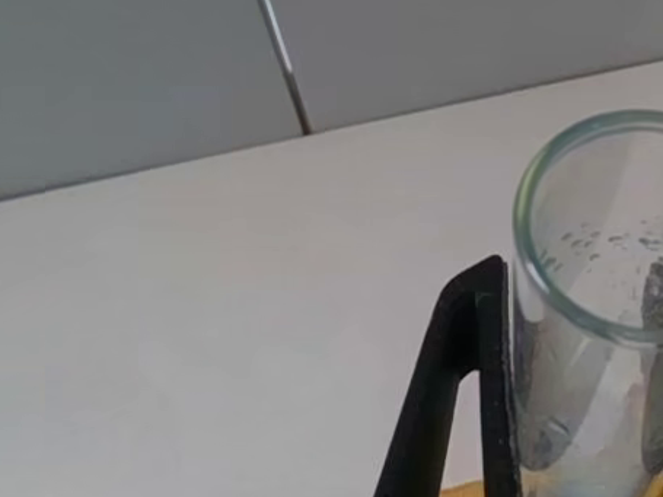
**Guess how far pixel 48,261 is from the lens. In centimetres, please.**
36.9 cm.

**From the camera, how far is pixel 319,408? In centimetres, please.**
31.1 cm.

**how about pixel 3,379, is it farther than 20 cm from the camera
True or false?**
True.

